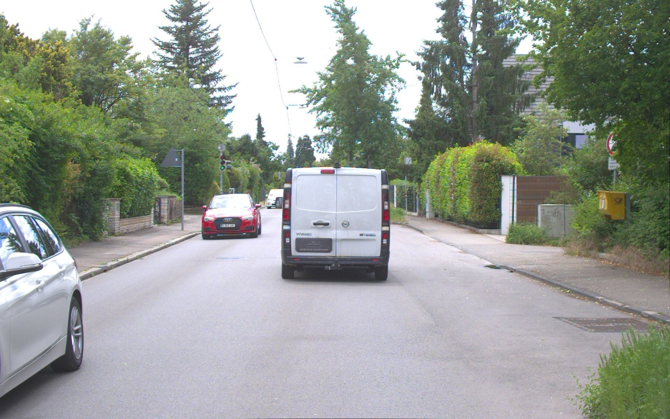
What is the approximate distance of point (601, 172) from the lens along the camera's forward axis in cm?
3420

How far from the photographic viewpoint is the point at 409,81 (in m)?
58.7

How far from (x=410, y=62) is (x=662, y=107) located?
4606cm

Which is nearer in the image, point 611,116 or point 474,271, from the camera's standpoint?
point 611,116

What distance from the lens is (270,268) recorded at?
2458cm

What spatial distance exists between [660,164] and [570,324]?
9755mm

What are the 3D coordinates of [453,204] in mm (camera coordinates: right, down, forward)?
(5230, -15, 51751)

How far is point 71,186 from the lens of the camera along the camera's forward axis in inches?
1107

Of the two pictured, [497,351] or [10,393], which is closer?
[10,393]

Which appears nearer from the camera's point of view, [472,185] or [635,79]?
[635,79]

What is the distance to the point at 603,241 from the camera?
25.9 metres

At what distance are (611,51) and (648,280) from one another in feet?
15.4

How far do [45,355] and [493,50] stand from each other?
5559 centimetres

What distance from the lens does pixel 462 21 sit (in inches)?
2524

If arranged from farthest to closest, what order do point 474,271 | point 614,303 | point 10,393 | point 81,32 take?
point 81,32 > point 474,271 > point 614,303 > point 10,393

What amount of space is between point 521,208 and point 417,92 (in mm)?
18466

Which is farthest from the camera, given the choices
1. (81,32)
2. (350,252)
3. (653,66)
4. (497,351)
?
(81,32)

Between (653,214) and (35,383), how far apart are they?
59.6ft

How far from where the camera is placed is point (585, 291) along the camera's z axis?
18.7 m

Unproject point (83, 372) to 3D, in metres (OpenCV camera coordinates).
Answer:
(-2.14, 1.42, 10.28)

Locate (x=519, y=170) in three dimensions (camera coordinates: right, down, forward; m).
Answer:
(6.58, -1.23, 42.10)

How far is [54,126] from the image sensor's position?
2633 cm

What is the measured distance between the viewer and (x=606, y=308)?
16612mm
